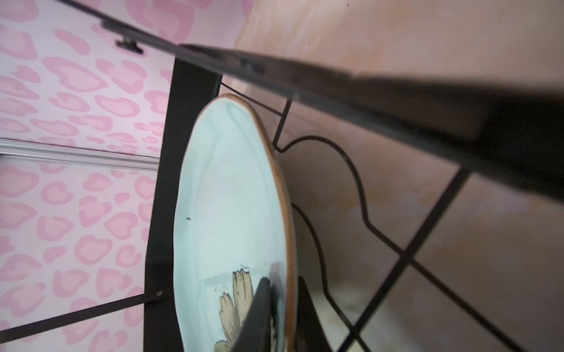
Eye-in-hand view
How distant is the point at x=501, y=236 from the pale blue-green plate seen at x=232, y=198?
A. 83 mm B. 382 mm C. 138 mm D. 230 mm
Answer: C.
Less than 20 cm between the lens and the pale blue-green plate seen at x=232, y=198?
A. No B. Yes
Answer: B.
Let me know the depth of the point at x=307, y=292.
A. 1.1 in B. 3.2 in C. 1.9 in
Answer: B.
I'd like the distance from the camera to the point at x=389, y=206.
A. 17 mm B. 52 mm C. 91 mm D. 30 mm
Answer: C.
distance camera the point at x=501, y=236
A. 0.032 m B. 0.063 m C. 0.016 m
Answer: B.
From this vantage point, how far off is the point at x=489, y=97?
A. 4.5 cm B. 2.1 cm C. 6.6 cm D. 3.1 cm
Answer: C.
